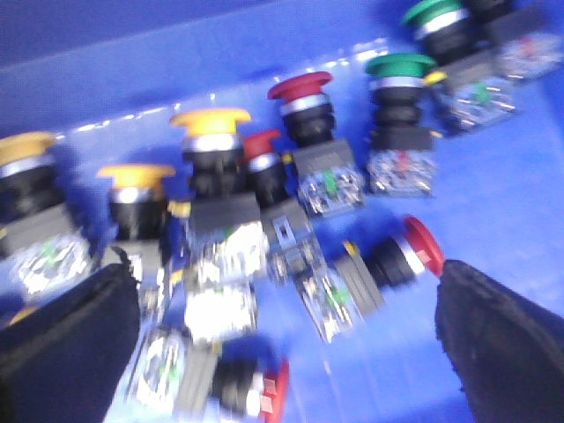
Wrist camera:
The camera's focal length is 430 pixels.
1. What gripper opening do I need for the yellow button at pixel (x=210, y=121)?
1.1 cm
2. Need the closer of the blue bin and the yellow button at pixel (x=210, y=121) to the camera.
the yellow button
3. Check the length of the yellow button at pixel (x=210, y=121).
3.5 cm
